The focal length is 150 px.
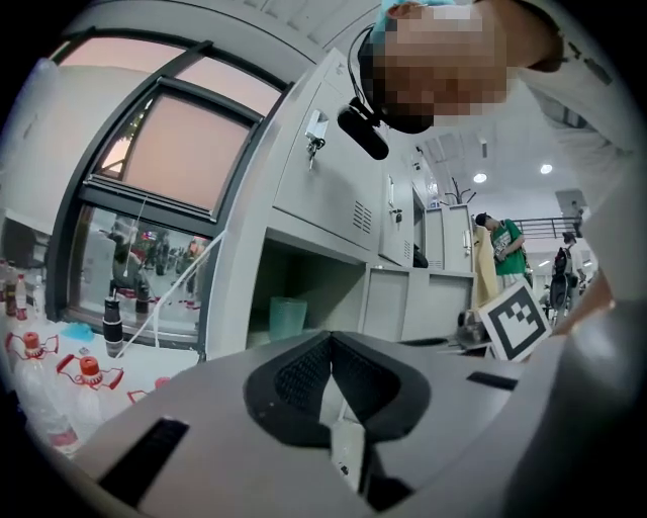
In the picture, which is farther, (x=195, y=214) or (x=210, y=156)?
(x=210, y=156)

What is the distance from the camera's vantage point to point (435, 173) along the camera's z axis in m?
4.371

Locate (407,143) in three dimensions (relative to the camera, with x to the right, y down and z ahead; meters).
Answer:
(0.479, -0.663, 0.697)

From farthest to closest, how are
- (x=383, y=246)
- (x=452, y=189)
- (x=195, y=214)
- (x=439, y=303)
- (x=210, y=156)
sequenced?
(x=452, y=189), (x=210, y=156), (x=195, y=214), (x=383, y=246), (x=439, y=303)

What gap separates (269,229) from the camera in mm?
203

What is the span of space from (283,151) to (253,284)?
8.22 inches

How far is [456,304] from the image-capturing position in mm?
267

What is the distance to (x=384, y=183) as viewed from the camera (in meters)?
0.429

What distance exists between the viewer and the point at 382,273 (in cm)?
33.8

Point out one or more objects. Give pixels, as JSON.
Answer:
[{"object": "big window", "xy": [171, 152]}, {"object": "white table", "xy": [152, 363]}]

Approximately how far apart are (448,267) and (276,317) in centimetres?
82.1

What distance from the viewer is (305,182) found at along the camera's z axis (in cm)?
24.0

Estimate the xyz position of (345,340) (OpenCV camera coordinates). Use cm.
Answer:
(1.4, 5.7, 9.7)

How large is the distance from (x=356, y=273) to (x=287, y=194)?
0.257m

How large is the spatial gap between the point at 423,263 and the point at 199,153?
56.04 inches

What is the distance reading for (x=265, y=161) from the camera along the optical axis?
0.200 meters

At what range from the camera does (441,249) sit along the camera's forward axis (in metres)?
0.701

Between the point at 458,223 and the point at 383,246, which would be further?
the point at 458,223
